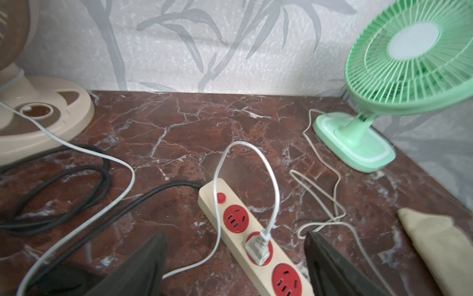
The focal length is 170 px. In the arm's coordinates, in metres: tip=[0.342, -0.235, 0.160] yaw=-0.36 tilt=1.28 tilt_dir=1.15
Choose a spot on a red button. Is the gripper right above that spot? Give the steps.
Red button: at (220, 196)
Spot straight below the gripper: (210, 288)
Error right in the image: about 0.003 m
Error up in the image: about 0.098 m
Image right, in the arm's axes = (cos(yaw), sin(yaw)) = (cos(-0.36), sin(-0.36)) = (0.936, -0.352)
Image up, in the arm's axes = (-sin(yaw), cos(yaw)) = (0.352, 0.936)
Move = error right * image right + error up * image up = 0.003 * (0.936, -0.352) + 0.098 * (0.352, 0.936) = (0.037, 0.091) m
Goal = tip + move = (0.342, -0.235) + (0.037, 0.091) = (0.379, -0.144) m
Length of the move = sqrt(0.037^2 + 0.091^2) = 0.098 m
Lined up (within 0.02 m)? 0.098 >= 0.02, so no
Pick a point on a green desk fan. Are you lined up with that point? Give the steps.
Green desk fan: at (409, 67)
Spot straight below the gripper: (210, 288)
Error right in the image: about 0.292 m
Error up in the image: about 0.257 m
Image right, in the arm's axes = (cos(yaw), sin(yaw)) = (cos(-0.36), sin(-0.36)) = (0.936, -0.352)
Image up, in the arm's axes = (-sin(yaw), cos(yaw)) = (0.352, 0.936)
Move = error right * image right + error up * image up = 0.292 * (0.936, -0.352) + 0.257 * (0.352, 0.936) = (0.364, 0.138) m
Goal = tip + move = (0.342, -0.235) + (0.364, 0.138) = (0.706, -0.097) m
Length of the move = sqrt(0.364^2 + 0.138^2) = 0.389 m
Lined up (within 0.02 m)? 0.389 >= 0.02, so no
